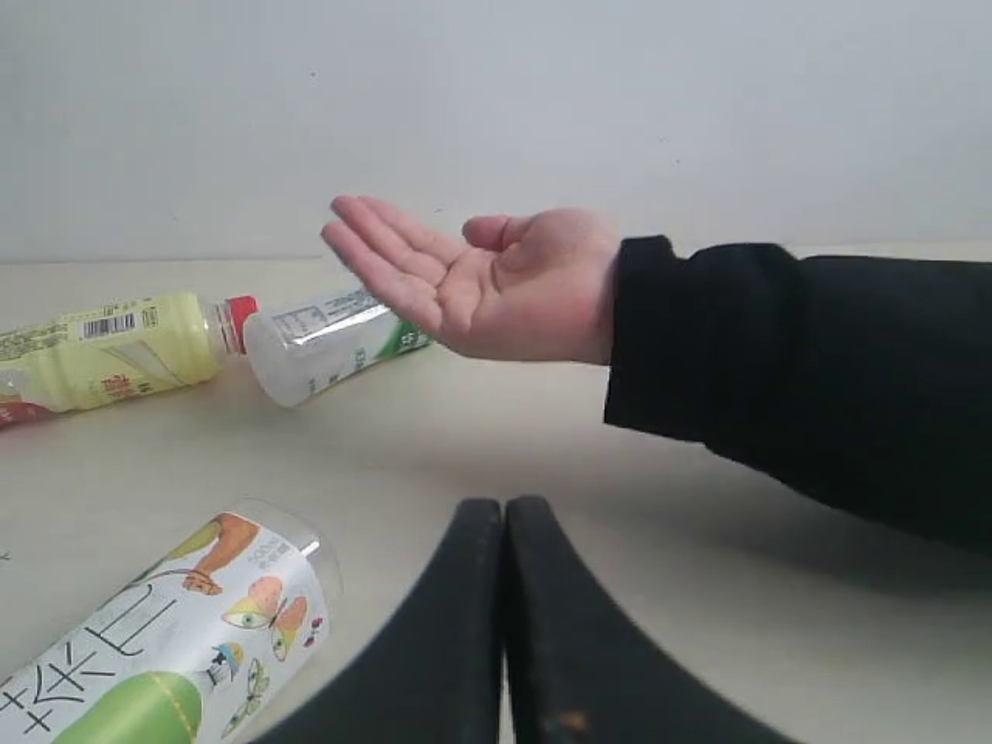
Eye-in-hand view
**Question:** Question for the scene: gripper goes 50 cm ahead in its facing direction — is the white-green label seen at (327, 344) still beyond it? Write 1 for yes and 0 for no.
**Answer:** 0

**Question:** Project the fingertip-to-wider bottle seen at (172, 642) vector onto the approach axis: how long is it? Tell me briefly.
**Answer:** 12.0 cm in the pointing direction.

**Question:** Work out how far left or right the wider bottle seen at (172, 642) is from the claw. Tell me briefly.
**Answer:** Estimate: 11.4 cm to the left.

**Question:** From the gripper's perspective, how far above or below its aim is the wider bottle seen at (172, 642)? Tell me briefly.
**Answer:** Moving 12.2 cm down aligns it.

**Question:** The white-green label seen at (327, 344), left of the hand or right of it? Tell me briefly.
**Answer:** left

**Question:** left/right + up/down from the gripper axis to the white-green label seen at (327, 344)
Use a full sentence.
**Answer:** It's 10.3 cm to the left and 9.7 cm down in the gripper's frame.

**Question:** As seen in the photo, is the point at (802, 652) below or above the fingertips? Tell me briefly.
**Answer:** The point at (802, 652) appears below the fingertips in the photo.

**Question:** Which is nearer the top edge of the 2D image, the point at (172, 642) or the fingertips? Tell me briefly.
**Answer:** The fingertips are closer to the top edge than the point at (172, 642).

